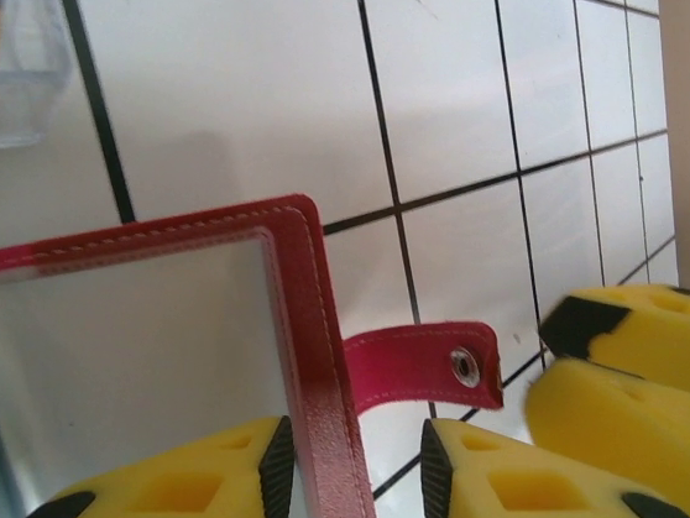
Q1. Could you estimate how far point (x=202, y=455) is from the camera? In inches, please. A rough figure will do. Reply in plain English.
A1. Measured from the camera, point (x=202, y=455) is 3 in away.

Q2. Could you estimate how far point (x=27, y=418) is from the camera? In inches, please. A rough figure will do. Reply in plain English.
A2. Measured from the camera, point (x=27, y=418) is 4 in away.

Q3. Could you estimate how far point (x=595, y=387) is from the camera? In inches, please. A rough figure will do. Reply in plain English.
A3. Measured from the camera, point (x=595, y=387) is 3 in away.

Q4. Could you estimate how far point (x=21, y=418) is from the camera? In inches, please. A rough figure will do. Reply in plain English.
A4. Measured from the camera, point (x=21, y=418) is 4 in away.

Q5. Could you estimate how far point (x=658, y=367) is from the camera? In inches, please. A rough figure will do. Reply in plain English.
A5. Measured from the camera, point (x=658, y=367) is 5 in away.

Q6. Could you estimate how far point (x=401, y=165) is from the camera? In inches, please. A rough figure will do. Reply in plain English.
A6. Measured from the camera, point (x=401, y=165) is 8 in away.

